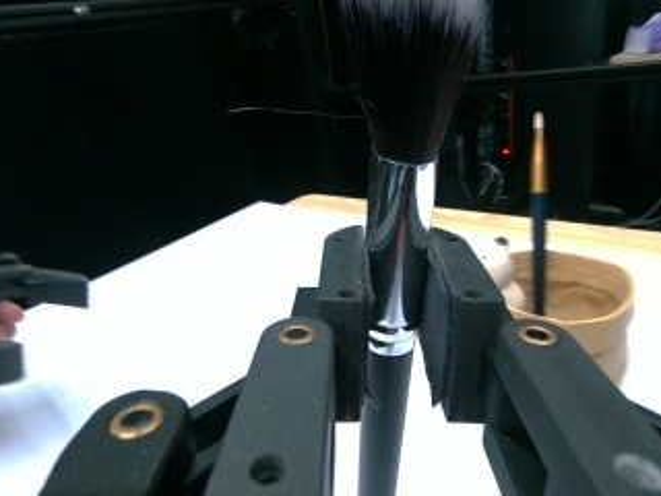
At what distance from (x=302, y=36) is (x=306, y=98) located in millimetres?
196

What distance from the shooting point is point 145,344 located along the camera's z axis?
39.7 centimetres

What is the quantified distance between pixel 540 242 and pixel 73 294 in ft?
1.005

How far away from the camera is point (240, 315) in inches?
16.18

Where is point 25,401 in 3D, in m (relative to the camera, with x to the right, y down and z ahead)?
(-0.232, 0.118, 0.352)

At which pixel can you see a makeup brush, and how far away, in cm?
[395, 187], 8.7 cm

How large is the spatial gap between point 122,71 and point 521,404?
131.7 centimetres

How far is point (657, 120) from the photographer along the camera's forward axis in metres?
1.543

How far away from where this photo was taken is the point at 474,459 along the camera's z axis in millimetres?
227

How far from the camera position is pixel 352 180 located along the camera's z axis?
167.4cm

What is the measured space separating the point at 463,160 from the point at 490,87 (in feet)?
2.372

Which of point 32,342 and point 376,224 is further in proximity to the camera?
point 32,342

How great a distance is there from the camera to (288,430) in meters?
0.052

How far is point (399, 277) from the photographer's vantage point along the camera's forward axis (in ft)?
0.308

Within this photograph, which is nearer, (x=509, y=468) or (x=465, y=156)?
(x=509, y=468)

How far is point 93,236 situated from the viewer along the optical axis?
1.168m

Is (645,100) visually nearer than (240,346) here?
No

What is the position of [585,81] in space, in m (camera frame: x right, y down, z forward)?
(0.563, -0.367, 0.957)
